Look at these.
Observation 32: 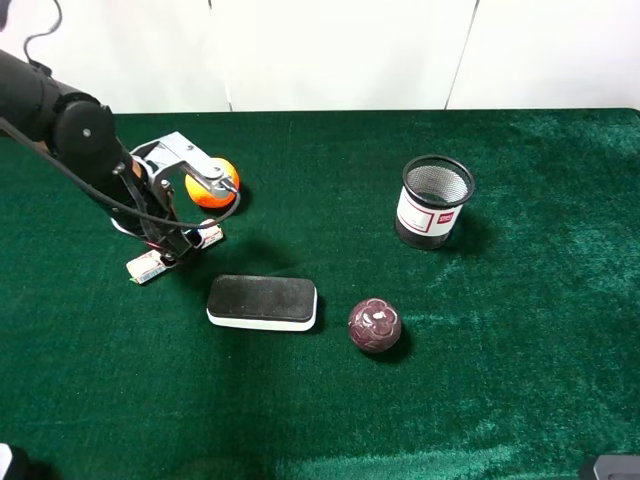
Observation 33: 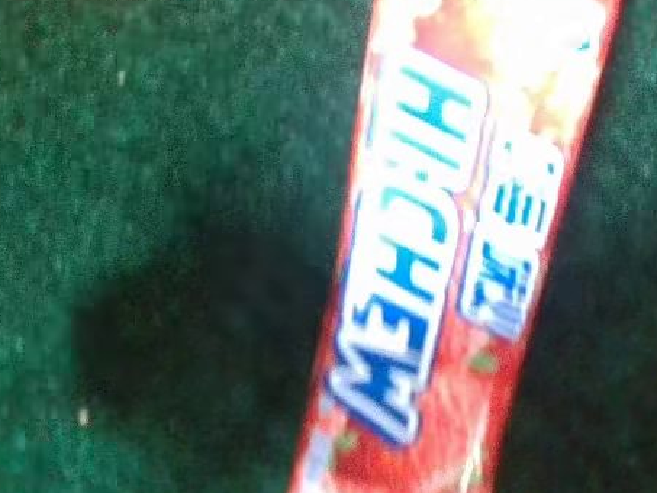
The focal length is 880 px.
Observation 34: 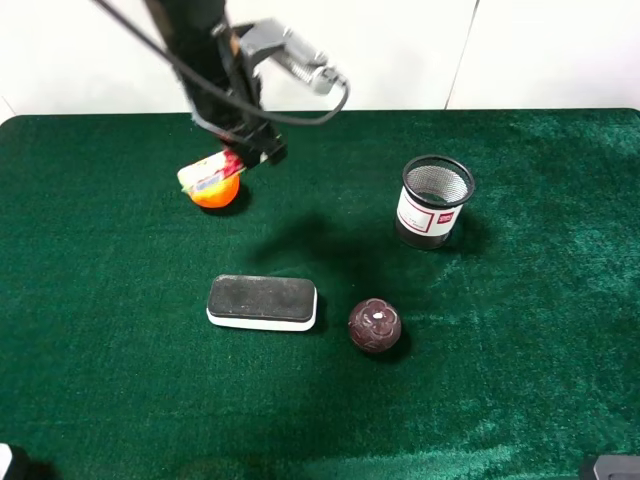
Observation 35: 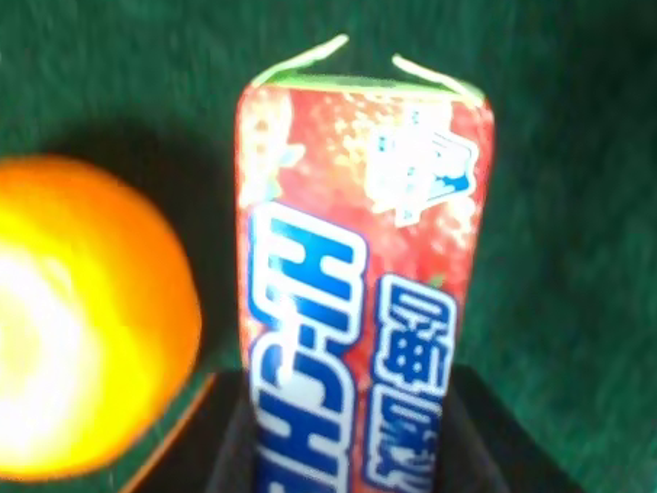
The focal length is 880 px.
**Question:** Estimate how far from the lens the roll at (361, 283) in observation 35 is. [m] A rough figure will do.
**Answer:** About 0.10 metres

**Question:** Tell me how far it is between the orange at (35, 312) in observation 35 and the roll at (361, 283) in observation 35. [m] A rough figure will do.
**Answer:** About 0.11 metres

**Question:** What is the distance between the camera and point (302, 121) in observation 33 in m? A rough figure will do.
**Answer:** About 0.13 metres

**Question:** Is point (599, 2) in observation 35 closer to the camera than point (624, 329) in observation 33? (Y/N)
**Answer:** N

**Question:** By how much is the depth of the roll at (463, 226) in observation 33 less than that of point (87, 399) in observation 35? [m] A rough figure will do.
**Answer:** 0.08 metres

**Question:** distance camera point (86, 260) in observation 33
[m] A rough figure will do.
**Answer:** About 0.14 metres

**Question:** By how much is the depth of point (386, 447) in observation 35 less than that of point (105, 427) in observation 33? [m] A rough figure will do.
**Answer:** 0.04 metres

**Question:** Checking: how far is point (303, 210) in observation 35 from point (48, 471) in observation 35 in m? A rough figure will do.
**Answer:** About 0.13 metres

